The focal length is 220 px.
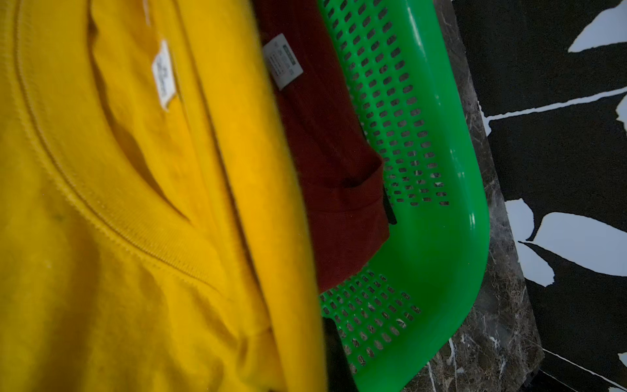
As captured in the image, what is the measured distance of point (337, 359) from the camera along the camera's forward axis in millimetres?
69

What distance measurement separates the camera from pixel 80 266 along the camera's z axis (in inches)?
3.72

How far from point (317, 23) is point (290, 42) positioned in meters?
0.026

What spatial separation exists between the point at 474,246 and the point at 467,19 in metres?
0.261

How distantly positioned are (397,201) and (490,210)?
20.3 cm

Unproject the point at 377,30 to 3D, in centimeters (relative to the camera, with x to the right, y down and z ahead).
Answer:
(4.5, -10.7, 14.9)

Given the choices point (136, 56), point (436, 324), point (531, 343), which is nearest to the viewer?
point (136, 56)

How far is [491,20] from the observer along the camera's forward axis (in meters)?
0.241

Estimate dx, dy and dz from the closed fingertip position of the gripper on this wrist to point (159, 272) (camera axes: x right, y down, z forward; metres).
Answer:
(-0.072, -0.019, 0.009)

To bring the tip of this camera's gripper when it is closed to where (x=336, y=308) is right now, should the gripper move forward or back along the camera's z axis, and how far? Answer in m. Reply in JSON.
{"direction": "forward", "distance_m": 0.086}

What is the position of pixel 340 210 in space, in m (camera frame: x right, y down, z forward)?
(0.022, 0.007, 0.161)

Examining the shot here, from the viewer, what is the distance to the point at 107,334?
95 mm

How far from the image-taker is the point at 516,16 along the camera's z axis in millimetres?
225

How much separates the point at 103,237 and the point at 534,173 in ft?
1.361

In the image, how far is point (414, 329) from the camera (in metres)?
0.149

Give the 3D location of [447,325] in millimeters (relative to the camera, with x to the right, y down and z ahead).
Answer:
(92, 78, 147)

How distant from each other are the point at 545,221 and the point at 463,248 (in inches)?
9.41

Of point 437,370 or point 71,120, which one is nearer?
point 71,120

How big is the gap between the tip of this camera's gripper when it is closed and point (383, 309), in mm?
94

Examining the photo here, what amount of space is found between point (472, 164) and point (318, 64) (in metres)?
0.124

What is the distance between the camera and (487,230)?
0.493 feet

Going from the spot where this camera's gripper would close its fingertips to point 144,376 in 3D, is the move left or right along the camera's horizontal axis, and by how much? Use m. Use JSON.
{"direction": "left", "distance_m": 0.074}

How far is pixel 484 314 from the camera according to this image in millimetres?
308

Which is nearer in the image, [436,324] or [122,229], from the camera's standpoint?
[122,229]

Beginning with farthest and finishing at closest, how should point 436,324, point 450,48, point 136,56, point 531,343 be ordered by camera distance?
point 531,343
point 450,48
point 436,324
point 136,56

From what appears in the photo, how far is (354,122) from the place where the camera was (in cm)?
17.0
